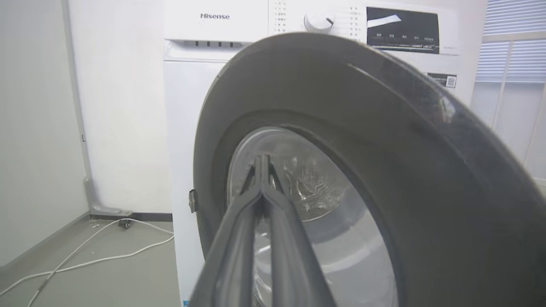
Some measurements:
Depth to the point at column 132, row 97, please. Measure in centimetres. Number only.
=> 96.4
Is it the case that the point at column 129, row 13 lies farther from the camera than the point at column 172, row 105? True or false?
=> true
Depth reading at the point at column 77, row 193? Measure in centimetres. Number only.
=> 99.9
Okay, the point at column 477, row 23 versus the point at column 147, row 272: which one's closer to the camera?
=> point at column 477, row 23
